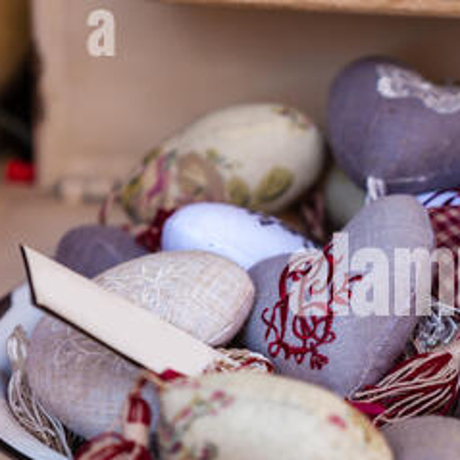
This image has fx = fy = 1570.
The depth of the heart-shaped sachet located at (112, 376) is 651 millimeters.
